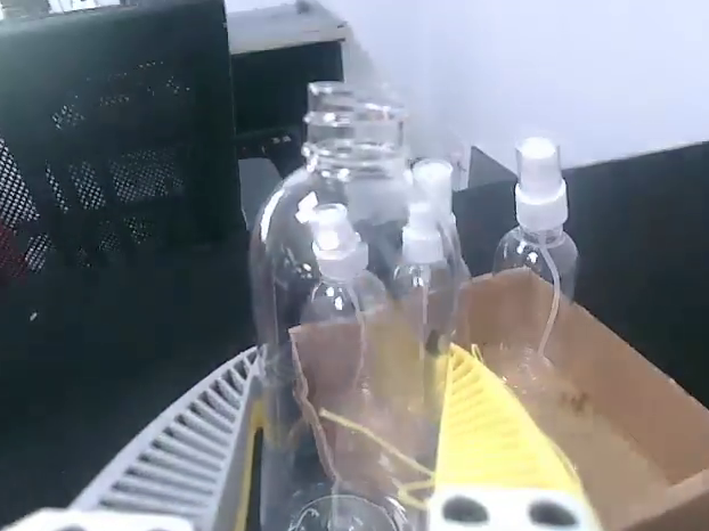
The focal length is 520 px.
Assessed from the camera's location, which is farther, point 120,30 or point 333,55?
point 333,55

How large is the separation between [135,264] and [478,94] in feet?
2.901

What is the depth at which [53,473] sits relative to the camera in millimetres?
284

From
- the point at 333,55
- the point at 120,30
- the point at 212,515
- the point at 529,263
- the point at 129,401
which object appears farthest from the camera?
the point at 333,55

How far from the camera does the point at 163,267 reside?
1.506ft

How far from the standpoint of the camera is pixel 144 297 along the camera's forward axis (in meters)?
0.421

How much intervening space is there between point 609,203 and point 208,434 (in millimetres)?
495

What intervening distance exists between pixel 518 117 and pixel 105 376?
921mm

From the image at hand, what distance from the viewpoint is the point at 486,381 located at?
109mm

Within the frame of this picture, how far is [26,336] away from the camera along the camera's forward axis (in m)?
0.388

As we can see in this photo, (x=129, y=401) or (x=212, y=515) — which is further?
(x=129, y=401)

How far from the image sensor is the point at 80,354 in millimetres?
367

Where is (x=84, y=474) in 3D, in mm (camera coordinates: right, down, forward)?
(-148, 115, 283)

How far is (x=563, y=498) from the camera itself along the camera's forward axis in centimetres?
7.7

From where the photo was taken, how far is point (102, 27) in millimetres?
393

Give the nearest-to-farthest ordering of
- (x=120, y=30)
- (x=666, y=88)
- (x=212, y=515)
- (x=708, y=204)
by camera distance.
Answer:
1. (x=212, y=515)
2. (x=120, y=30)
3. (x=708, y=204)
4. (x=666, y=88)

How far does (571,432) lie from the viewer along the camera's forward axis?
277 millimetres

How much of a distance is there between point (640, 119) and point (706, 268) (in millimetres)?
481

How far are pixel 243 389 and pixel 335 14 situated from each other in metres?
1.751

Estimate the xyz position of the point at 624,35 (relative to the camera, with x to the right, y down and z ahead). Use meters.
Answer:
(0.394, -0.336, 0.769)

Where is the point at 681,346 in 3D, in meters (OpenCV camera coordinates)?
(0.209, 0.052, 0.338)

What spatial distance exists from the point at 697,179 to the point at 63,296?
0.602 m
